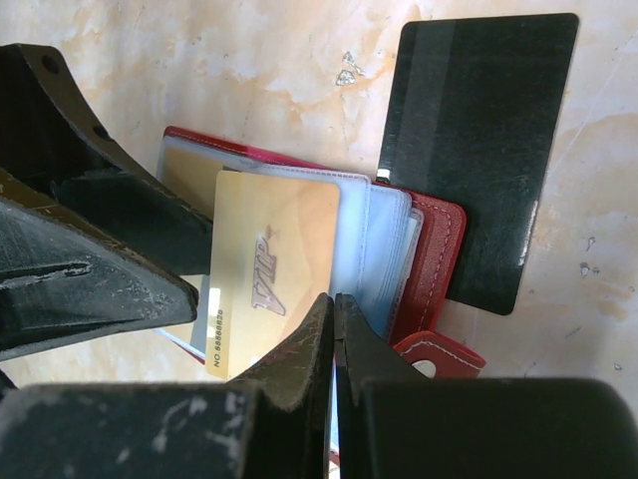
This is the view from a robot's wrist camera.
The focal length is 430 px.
**If a cloth is pulled across the picture starting from the left edge, which gets covered first: the pale beige credit card at pixel x=273, y=212 or the black card at pixel x=481, y=67?**
The pale beige credit card

**In an unmirrored copy of the camera image, which side of the black card at pixel x=481, y=67 would the pale beige credit card at pixel x=273, y=212 appear on: left or right?**
Left

